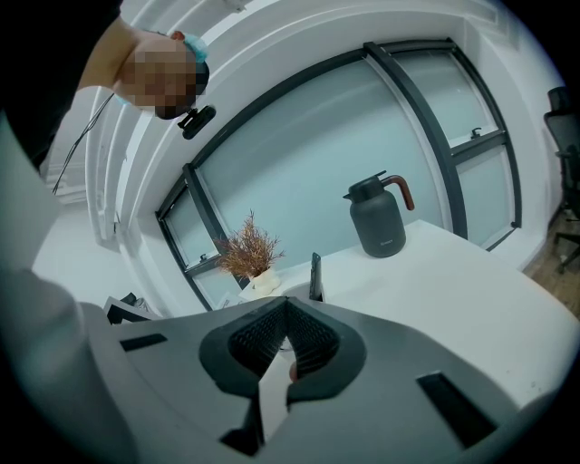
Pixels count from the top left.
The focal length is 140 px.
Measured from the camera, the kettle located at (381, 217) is 0.309 m away.
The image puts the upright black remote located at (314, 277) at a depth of 0.207 m.
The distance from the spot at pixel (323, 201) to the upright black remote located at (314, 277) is 0.689 m.
